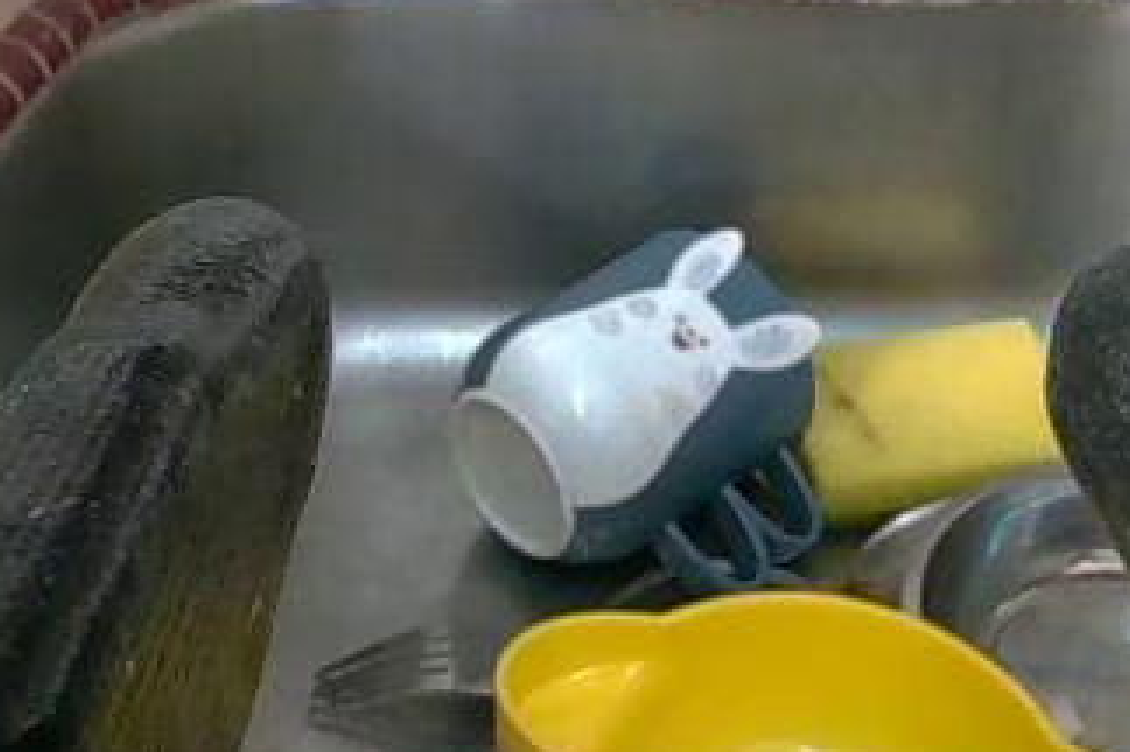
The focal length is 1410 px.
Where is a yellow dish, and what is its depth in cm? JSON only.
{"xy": [785, 690], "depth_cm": 33.4}
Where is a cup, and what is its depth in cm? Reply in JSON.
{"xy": [631, 414], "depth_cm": 40.4}
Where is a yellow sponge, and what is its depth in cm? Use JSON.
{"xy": [925, 414], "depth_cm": 45.8}
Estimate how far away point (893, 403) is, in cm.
46.2
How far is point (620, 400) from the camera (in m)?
0.41
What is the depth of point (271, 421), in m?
0.09
